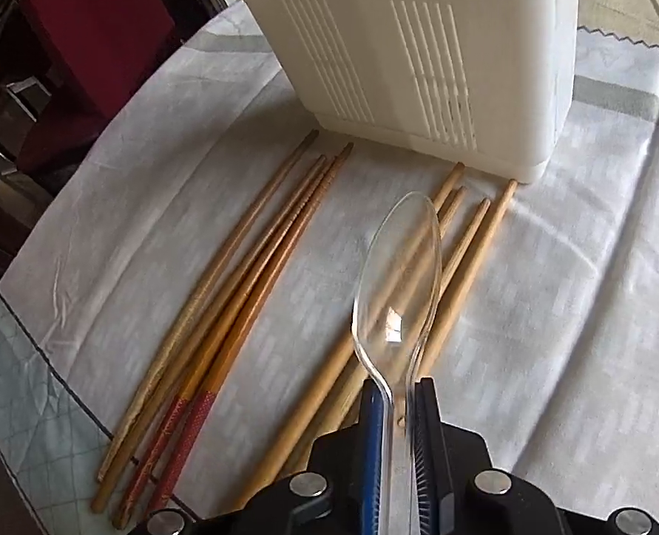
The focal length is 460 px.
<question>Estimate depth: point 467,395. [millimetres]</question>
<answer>about 162 millimetres</answer>
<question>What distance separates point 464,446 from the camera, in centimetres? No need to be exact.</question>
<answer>about 9 centimetres</answer>
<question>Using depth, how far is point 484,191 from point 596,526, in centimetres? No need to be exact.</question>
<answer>about 16 centimetres</answer>
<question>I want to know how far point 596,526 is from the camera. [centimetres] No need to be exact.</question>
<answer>about 6 centimetres</answer>
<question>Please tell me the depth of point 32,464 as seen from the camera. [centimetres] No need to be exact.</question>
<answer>about 23 centimetres</answer>
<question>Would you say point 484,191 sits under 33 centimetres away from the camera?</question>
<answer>yep</answer>
